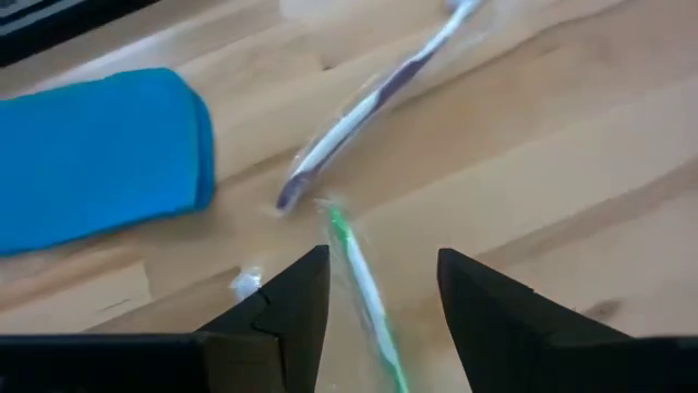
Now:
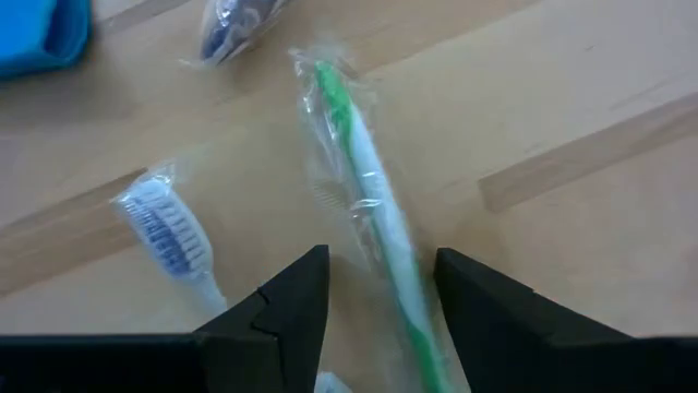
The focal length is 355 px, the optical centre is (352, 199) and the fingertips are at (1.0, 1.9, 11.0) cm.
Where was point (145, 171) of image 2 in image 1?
[241, 269]
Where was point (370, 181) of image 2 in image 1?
[358, 275]
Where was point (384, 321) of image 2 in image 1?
[366, 356]
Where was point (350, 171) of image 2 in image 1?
[347, 269]
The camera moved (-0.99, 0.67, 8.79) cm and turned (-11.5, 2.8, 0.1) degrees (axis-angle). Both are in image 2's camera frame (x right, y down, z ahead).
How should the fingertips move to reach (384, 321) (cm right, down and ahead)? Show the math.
Match in image 1: (366, 356)
Lens distortion: small
With the camera's turn undone = (366, 356) rotated by (11.5, -2.8, -0.1) degrees = (348, 277)
Disparity in y = 277 - 321 = -44 px
Pixels from centre = 277 - 199 = 78 px
Depth = (focal length * move down - pixels from centre * move ahead) / disparity = (355 * 0.67 - 78 * 8.79) / (-44) = (237.85 - 685.62) / (-44) = -447.77 / (-44) = 10.2 cm
Right of the camera = (x - centre x) * depth / focal length = (384 - 352) * 10.2 / 355 = 0.9 cm
Down from the camera = (y - centre y) * depth / focal length = (321 - 199) * 10.2 / 355 = 3.5 cm
From the fingertips = (right, down, depth) - fingertips = (0.9, 3.5, 10.2) - (1.0, 1.9, 11.0) = (-0.1, 1.6, -0.8) cm
Between the fingers? maybe
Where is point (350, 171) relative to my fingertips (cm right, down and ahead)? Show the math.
Match in image 1: (347, 269)
Lens distortion: small
With the camera's turn undone = (347, 269) rotated by (11.5, -2.8, -0.1) degrees = (330, 197)
Disparity in y = 197 - 171 = 26 px
Pixels from centre = 197 - 199 = -2 px
Depth = (focal length * move down - pixels from centre * move ahead) / disparity = (355 * 0.67 - (-2) * 8.79) / 26 = (237.85 - (-17.58)) / 26 = 255.43 / 26 = 9.8 cm
Right of the camera = (x - centre x) * depth / focal length = (350 - 352) * 9.8 / 355 = -0.1 cm
Down from the camera = (y - centre y) * depth / focal length = (171 - 199) * 9.8 / 355 = -0.8 cm
From the fingertips = (right, down, depth) - fingertips = (-0.1, -0.8, 9.8) - (1.0, 1.9, 11.0) = (-1.1, -2.7, -1.2) cm
Between the fingers? no
